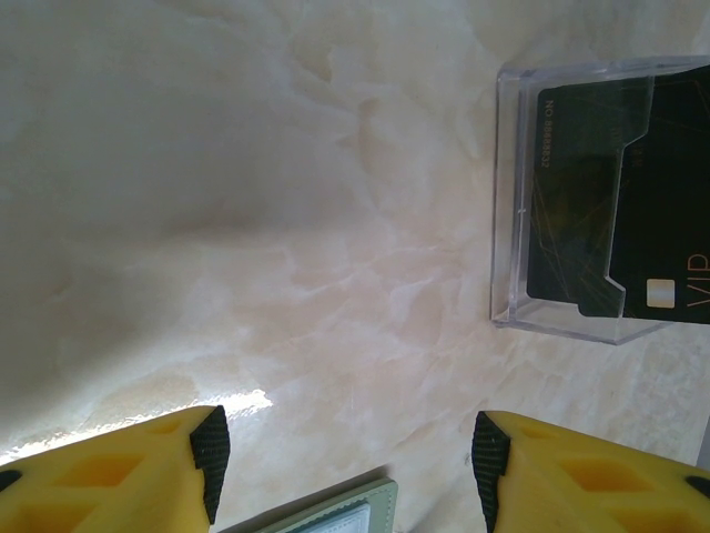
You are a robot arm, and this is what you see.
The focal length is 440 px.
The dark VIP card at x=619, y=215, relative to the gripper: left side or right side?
right
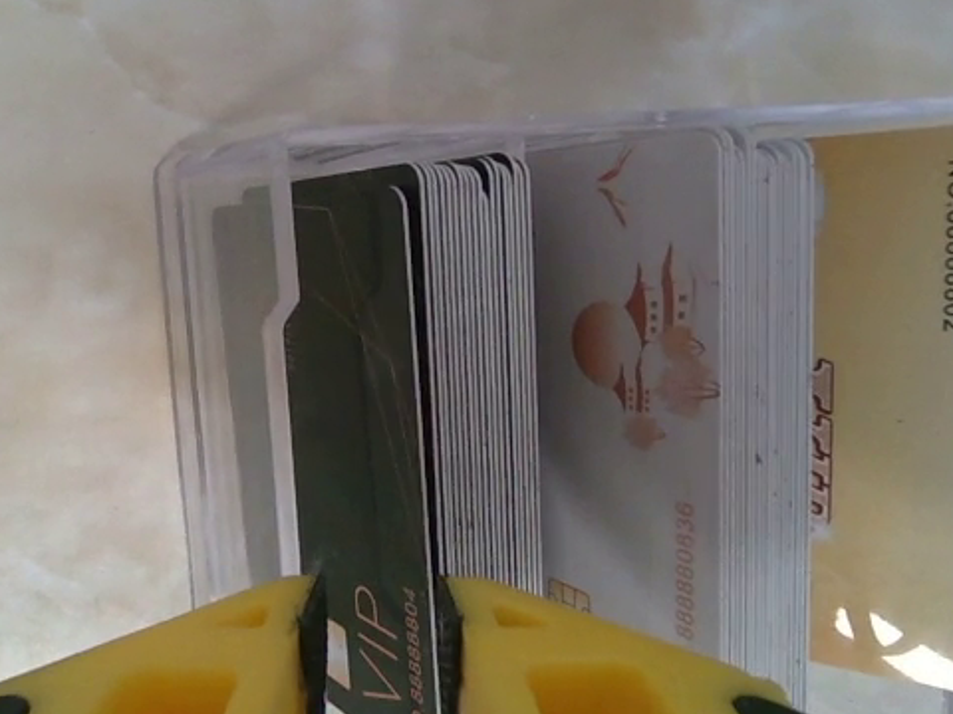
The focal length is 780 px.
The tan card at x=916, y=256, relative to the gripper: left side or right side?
right
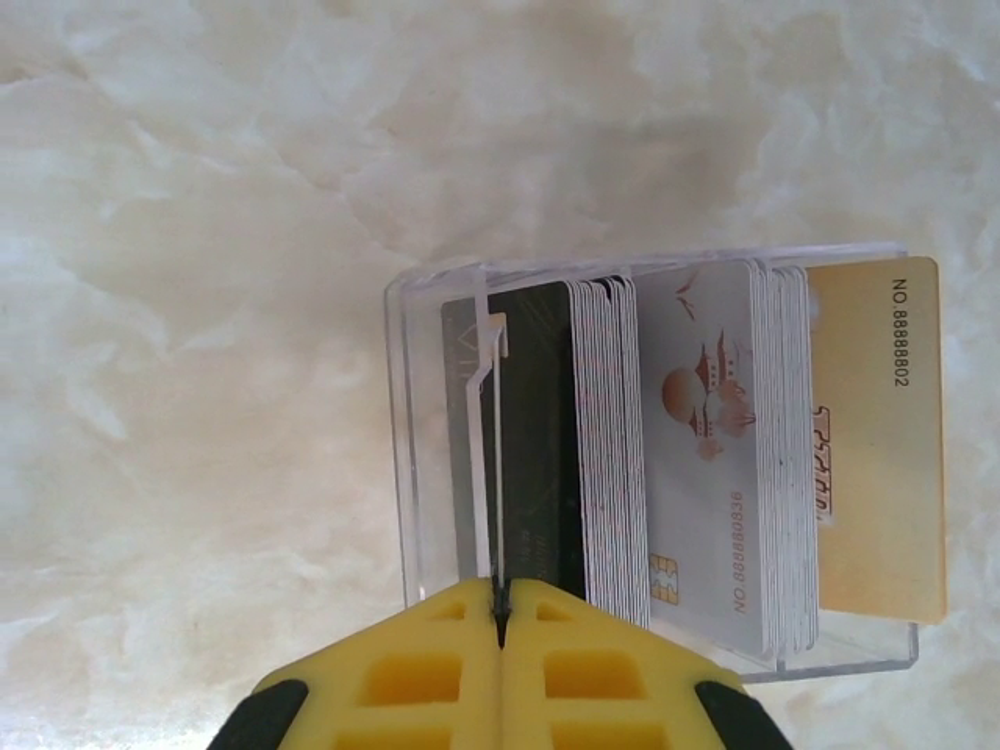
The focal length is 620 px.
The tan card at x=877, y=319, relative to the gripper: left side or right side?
right
